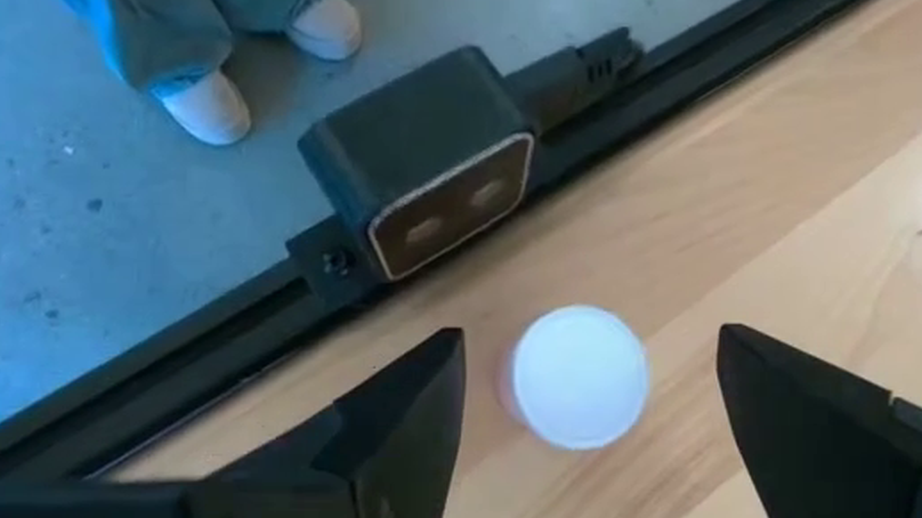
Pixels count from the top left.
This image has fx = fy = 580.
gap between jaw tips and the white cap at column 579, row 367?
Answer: About 0.5 centimetres.
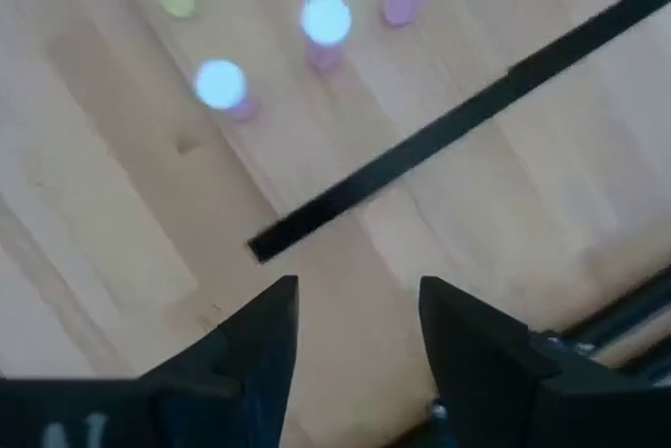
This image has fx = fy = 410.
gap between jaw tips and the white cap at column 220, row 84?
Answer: About 16.1 centimetres.
